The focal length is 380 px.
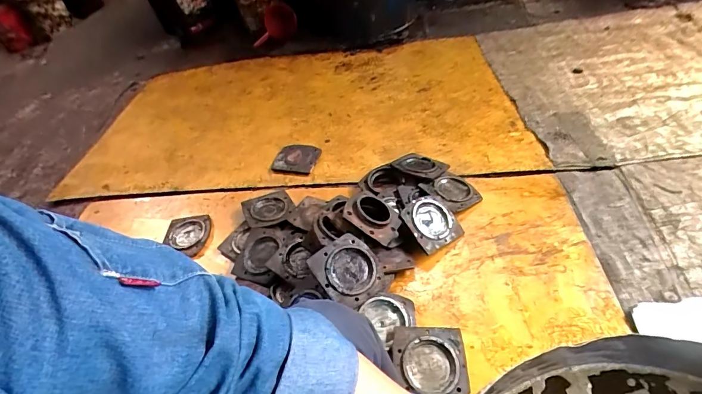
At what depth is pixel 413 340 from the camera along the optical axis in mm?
865

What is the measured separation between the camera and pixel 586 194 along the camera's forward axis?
121.1 cm

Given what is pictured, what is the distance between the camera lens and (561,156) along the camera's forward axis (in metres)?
1.369

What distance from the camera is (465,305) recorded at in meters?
0.973

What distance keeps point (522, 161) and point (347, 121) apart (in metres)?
1.420

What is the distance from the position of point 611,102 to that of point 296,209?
1.445 meters

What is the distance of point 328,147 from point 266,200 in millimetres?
681

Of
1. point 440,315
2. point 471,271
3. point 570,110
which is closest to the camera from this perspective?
point 440,315

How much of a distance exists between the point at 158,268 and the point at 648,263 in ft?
3.912

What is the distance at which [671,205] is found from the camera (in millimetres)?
1159

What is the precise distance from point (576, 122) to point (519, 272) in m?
0.878

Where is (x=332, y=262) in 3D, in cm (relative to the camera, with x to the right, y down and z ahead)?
(-4.7, 17.0, 97.8)

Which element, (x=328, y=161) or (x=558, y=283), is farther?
(x=328, y=161)

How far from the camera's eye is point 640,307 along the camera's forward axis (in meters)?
0.888

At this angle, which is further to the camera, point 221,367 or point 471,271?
point 471,271

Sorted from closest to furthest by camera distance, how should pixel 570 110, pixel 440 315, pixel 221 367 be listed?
1. pixel 221 367
2. pixel 440 315
3. pixel 570 110

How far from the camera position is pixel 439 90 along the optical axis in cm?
243.7

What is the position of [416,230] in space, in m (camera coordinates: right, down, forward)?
(0.198, 0.100, 1.137)

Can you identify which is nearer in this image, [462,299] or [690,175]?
[462,299]

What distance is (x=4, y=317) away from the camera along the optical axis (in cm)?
17.2

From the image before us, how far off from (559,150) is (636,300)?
658 mm

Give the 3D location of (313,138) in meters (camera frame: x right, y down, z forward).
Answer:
(-0.234, -0.362, 2.318)

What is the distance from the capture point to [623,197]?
3.913 ft
